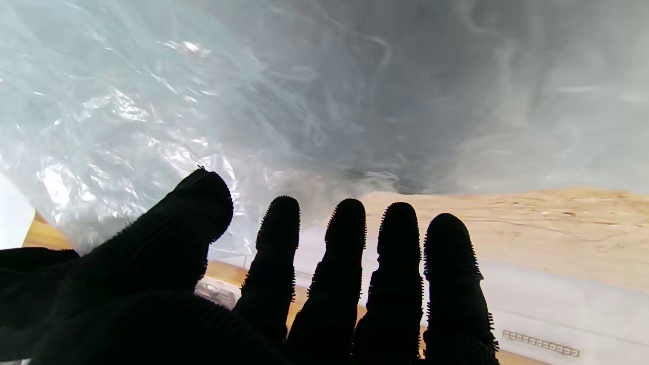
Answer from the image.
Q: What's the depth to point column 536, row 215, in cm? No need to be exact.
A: Approx. 17 cm.
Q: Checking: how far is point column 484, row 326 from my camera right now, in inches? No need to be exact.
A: Approx. 4 in.
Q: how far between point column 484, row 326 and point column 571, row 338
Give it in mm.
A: Approx. 373 mm.
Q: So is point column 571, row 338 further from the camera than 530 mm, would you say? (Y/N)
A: N.
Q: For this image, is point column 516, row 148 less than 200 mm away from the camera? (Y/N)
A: Y.
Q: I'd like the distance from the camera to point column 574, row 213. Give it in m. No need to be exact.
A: Approx. 0.15 m.
